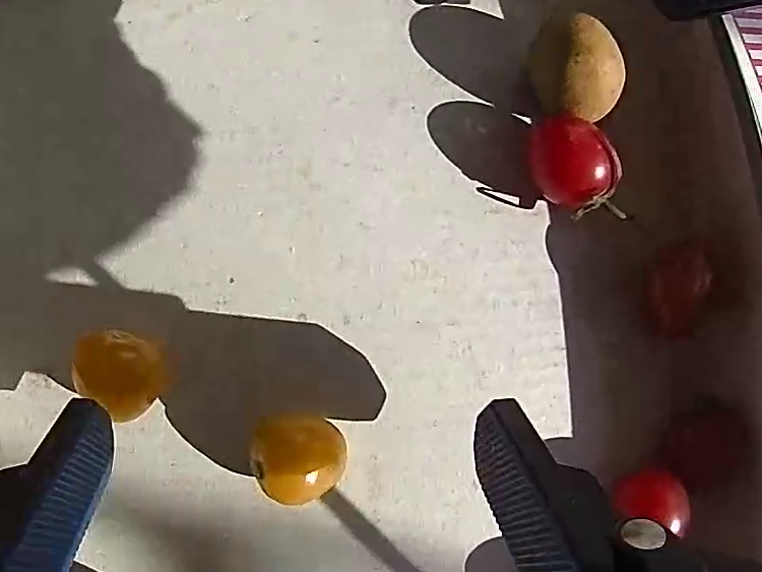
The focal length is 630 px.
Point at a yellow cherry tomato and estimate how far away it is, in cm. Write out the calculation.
Location: (300, 454)
Edges: (251, 460), (346, 460)
Apparent span = 346 - 251 = 95 px
Physical span ~ 2.0 cm
Distance = focal length * physical span / apparent span = 630 * 2.0 / 95 = 13.3 cm
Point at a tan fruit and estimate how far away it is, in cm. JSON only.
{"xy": [577, 64], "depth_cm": 13.7}
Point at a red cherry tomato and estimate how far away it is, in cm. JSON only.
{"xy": [655, 496], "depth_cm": 11.8}
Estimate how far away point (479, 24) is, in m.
0.17
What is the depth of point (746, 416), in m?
0.12
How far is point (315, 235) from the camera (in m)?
0.15
